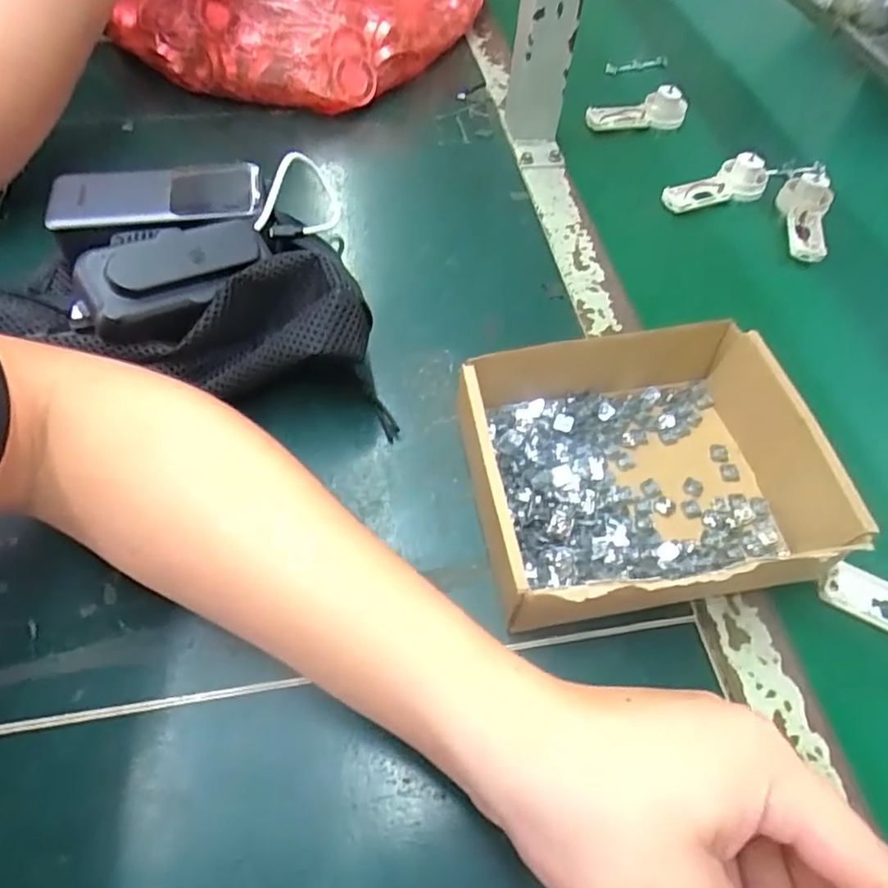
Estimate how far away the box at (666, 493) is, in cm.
32.6
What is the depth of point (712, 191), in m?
0.509
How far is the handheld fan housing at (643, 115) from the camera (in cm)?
59.5
